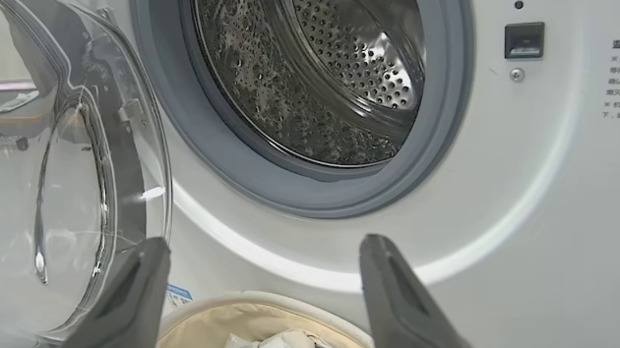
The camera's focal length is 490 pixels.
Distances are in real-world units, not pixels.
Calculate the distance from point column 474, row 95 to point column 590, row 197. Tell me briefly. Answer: Somewhere around 9.8 cm.
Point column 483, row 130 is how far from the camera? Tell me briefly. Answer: 35.9 cm or so.
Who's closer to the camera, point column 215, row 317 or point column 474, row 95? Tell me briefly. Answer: Point column 474, row 95, by the look of it.
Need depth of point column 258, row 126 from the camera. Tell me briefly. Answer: It's roughly 57.9 cm from the lens.
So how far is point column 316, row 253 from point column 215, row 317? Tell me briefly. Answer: Estimated: 15.8 cm.
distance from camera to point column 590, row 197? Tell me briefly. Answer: Looks like 32.6 cm.
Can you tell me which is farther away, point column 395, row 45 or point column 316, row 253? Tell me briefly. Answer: Point column 395, row 45, I'd say.
